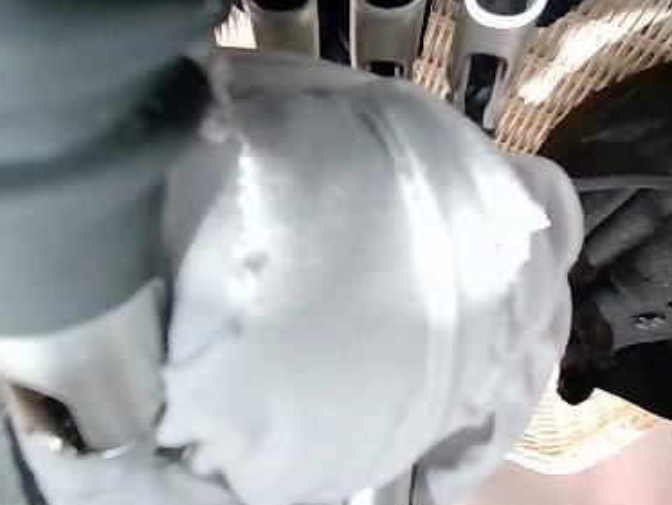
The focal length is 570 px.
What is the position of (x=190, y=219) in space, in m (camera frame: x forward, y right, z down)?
(0.082, -0.021, -0.005)

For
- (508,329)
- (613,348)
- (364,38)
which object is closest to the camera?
(508,329)

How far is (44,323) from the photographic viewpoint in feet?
0.218

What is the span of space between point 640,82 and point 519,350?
0.212m

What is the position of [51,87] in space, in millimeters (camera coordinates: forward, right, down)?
(49, -24, -14)

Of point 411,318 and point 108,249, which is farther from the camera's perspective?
point 411,318

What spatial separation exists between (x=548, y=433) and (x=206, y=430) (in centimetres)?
44.8

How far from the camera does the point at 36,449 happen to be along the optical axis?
7.6 centimetres

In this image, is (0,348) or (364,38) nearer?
(0,348)

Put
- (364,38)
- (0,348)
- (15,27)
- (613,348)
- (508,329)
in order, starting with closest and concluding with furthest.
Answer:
(15,27) < (0,348) < (508,329) < (364,38) < (613,348)

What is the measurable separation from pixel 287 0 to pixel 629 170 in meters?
0.168

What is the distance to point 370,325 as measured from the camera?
88 mm

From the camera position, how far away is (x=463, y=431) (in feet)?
0.404

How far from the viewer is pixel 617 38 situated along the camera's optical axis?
10.69 inches

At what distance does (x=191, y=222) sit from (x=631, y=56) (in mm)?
262

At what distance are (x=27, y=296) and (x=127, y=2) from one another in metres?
0.034

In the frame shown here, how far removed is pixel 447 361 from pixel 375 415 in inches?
0.55

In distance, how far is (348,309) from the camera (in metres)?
0.088

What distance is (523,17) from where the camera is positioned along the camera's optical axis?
113 millimetres

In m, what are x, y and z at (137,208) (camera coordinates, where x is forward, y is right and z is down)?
(0.062, -0.022, -0.005)

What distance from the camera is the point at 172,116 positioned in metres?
0.060

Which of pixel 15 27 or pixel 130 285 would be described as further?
pixel 130 285

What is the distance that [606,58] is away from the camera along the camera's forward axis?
0.279m
